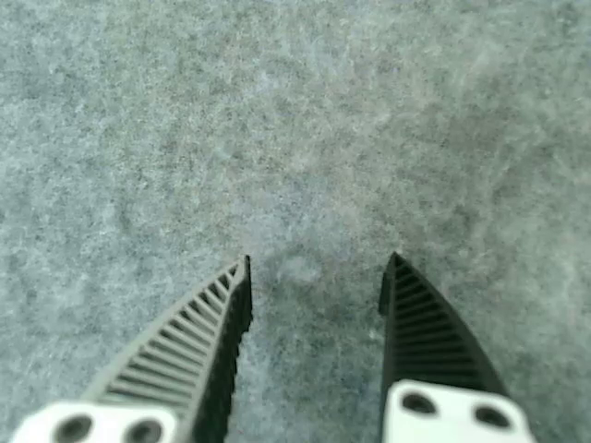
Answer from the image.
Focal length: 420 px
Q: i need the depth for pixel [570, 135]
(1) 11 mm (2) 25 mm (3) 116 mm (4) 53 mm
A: (3)
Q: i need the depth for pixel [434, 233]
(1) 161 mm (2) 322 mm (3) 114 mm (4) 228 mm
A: (3)
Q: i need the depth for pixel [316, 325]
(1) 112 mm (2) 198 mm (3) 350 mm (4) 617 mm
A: (1)
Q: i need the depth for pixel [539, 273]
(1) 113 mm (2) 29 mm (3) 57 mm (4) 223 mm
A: (1)
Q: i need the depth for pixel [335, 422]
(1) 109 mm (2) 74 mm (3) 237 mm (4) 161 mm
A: (1)
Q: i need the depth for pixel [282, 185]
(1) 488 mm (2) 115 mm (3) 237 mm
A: (2)
